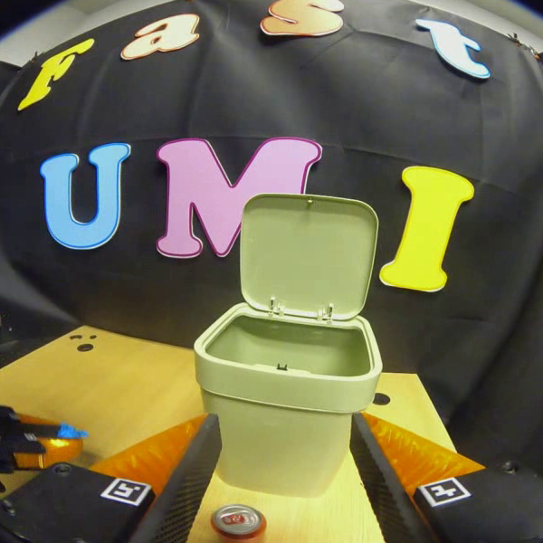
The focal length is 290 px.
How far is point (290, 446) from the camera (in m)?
0.278
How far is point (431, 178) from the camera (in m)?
0.478
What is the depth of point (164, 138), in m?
0.501
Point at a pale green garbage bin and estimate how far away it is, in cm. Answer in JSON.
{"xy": [288, 403], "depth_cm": 25.7}
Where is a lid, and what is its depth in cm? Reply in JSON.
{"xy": [308, 231], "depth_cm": 39.4}
